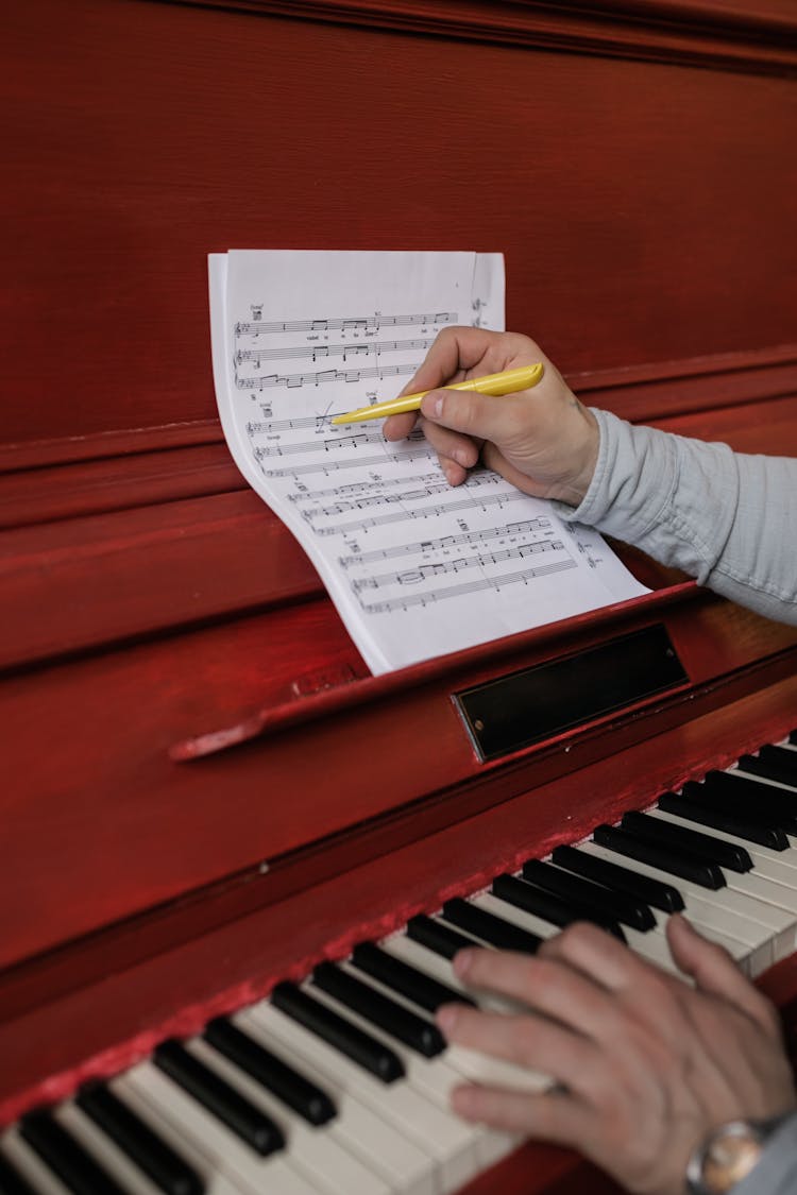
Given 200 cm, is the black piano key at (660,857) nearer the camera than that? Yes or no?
yes
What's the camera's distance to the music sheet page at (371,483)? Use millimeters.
About 999 mm.
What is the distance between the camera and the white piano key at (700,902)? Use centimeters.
94.2 cm.
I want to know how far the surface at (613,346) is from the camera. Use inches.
Depth: 46.8 in.
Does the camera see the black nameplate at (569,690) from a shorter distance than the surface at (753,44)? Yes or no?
yes
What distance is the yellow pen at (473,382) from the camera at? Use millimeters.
About 1003 mm.
